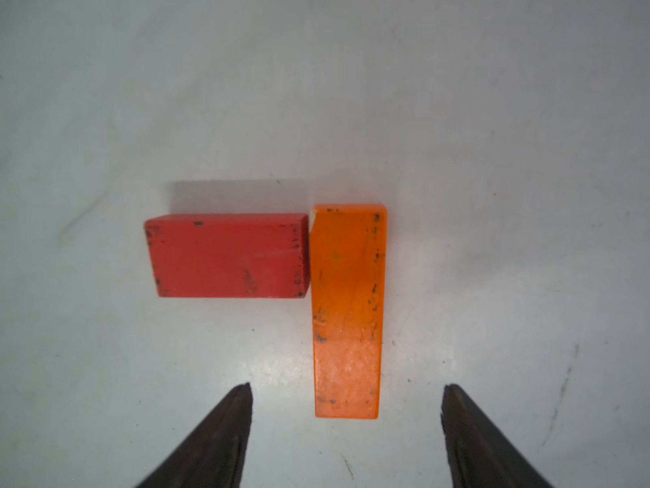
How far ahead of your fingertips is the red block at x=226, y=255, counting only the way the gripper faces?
Approximately 2.7 centimetres.
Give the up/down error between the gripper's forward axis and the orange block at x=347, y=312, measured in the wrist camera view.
1.9 centimetres up in the tool frame.
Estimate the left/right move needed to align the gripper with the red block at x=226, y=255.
Just about 4.6 centimetres to the left.
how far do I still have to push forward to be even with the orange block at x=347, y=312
2.0 centimetres ahead.
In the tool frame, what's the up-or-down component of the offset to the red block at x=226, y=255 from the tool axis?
Roughly 3.9 centimetres up.
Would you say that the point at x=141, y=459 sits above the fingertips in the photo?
No.
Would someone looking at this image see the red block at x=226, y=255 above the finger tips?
Yes.
